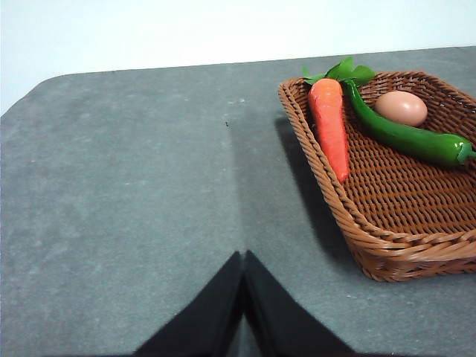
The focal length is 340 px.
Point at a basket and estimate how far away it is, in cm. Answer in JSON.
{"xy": [416, 193], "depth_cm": 31.4}
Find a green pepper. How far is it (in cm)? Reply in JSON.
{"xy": [401, 137], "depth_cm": 36.1}
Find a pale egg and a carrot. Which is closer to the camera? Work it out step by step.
Pale egg: pixel (401, 108), depth ≈ 39.4 cm
Carrot: pixel (330, 126), depth ≈ 35.6 cm
Depths: 35.6 < 39.4
Answer: carrot
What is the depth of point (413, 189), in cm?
32.0
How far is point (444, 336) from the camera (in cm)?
21.5
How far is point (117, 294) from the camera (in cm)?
25.1
